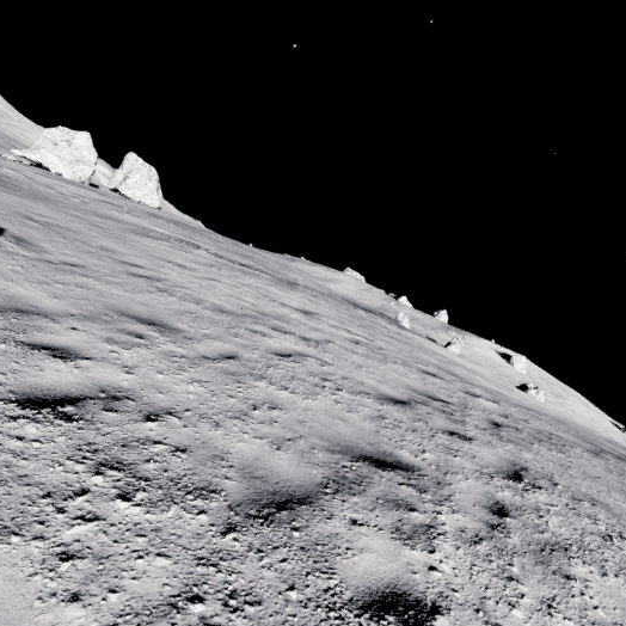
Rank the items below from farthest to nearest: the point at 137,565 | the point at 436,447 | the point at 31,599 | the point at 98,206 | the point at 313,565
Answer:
the point at 98,206 > the point at 436,447 > the point at 313,565 > the point at 137,565 > the point at 31,599

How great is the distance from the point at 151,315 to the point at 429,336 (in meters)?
63.7

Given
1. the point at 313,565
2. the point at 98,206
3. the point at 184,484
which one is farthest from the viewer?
the point at 98,206

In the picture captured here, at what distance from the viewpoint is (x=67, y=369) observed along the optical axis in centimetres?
387

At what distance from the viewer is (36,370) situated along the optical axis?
3647 mm

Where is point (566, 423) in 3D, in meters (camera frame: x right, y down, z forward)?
(8.89, 3.94, 13.49)

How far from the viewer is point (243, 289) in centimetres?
1165

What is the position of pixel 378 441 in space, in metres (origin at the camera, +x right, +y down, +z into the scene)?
(0.86, 1.72, 5.00)

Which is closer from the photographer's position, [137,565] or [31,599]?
[31,599]

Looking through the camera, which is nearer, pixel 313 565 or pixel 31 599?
pixel 31 599

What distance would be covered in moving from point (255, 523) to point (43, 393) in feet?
7.42

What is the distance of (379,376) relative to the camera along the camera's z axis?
8180mm

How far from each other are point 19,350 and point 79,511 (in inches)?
92.4

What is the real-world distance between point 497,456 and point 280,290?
9375mm

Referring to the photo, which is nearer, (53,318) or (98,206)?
(53,318)

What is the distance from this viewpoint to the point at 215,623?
2.01 meters

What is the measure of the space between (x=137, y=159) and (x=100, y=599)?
62612mm

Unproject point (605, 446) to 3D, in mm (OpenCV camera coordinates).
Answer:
(8769, 4059, 11552)

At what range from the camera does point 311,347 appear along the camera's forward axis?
8.42m

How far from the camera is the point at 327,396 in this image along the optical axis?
593cm

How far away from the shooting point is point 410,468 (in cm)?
457

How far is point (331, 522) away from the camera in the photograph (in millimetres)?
3139

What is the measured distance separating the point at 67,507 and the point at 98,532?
0.94 ft
